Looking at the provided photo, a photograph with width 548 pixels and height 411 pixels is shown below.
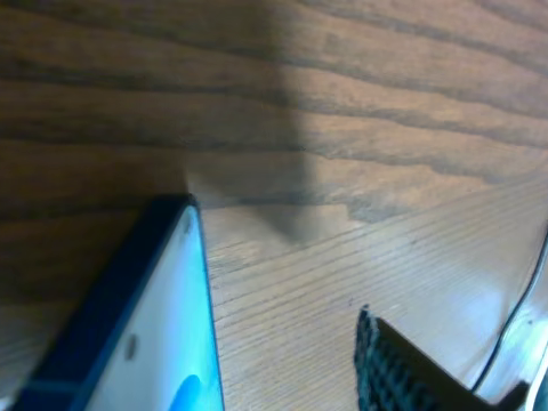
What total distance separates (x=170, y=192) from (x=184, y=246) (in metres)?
0.01

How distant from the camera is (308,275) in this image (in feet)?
0.41

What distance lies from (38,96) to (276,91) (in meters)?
0.05

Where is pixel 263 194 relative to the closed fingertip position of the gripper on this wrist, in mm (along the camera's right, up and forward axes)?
(1, 37, 2)

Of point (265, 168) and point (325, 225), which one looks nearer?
point (265, 168)

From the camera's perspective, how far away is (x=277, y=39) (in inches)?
3.19

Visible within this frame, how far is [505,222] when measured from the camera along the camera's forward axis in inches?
8.66

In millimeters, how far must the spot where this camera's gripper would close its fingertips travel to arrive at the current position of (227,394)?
45

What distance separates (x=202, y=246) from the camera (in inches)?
3.54

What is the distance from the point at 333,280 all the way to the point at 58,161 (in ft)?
0.33

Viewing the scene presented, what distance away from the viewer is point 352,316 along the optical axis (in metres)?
0.15

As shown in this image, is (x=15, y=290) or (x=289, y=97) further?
(x=289, y=97)

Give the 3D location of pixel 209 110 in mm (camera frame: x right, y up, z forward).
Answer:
(-14, 20, 78)

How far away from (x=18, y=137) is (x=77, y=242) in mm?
23

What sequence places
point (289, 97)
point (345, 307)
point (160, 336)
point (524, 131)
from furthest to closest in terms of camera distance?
point (524, 131) > point (345, 307) > point (289, 97) > point (160, 336)

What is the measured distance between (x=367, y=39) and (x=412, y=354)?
0.08m

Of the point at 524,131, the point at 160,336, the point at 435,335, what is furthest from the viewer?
the point at 435,335

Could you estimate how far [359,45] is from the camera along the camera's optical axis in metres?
0.10

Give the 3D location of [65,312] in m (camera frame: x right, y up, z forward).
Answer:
(-0.044, -0.023, 0.077)

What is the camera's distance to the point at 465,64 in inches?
5.03

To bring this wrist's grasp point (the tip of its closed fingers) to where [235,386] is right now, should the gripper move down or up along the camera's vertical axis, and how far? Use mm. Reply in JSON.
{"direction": "down", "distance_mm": 29}

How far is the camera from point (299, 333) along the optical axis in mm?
137

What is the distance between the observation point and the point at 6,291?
0.07 m

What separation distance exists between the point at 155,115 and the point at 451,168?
0.12 meters

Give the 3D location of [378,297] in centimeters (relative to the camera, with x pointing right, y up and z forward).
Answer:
(4.5, -4.0, 16.3)

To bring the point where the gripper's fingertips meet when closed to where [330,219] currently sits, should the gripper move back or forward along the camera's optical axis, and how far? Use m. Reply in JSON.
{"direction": "forward", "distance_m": 0.024}

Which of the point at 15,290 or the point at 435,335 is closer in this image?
the point at 15,290
